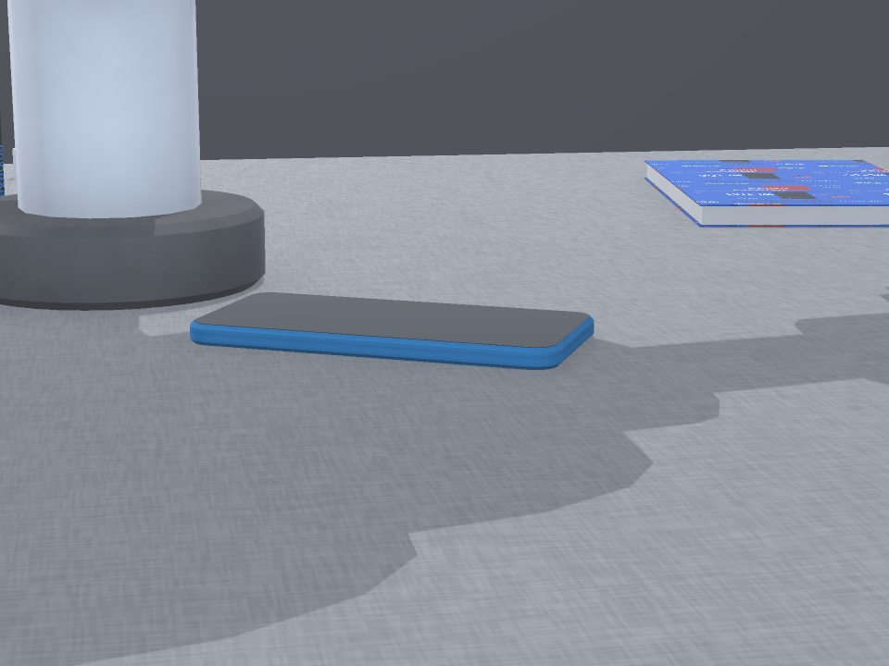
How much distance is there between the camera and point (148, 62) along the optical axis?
2.323 feet

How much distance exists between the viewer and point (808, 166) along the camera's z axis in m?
1.096

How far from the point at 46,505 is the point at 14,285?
271mm

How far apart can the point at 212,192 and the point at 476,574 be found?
43.5 centimetres

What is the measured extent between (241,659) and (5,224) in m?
0.396

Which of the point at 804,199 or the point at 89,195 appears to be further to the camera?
the point at 804,199

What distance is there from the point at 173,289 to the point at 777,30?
2.974 feet

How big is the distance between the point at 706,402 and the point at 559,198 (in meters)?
0.500

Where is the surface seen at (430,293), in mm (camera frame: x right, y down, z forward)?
(-6, -17, 734)

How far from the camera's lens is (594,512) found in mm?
439

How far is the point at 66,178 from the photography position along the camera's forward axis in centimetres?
71.1

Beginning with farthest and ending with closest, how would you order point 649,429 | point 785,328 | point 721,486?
point 785,328 → point 649,429 → point 721,486

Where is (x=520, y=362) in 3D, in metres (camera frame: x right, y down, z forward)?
(0.027, 0.010, 0.593)

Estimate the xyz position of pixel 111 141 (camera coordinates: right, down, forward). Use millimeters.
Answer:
(-140, -81, 707)

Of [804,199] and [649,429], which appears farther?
[804,199]

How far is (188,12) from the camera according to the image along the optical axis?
2.374 ft

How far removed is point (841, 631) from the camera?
14.20 inches

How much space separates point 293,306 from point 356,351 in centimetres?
6.1

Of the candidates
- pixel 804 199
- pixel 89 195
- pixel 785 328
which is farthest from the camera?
pixel 804 199

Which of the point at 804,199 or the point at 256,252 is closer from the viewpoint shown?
the point at 256,252

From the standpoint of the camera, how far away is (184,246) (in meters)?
0.701

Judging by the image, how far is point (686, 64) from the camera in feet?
4.803

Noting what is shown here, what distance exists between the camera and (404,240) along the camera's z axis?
2.881 ft
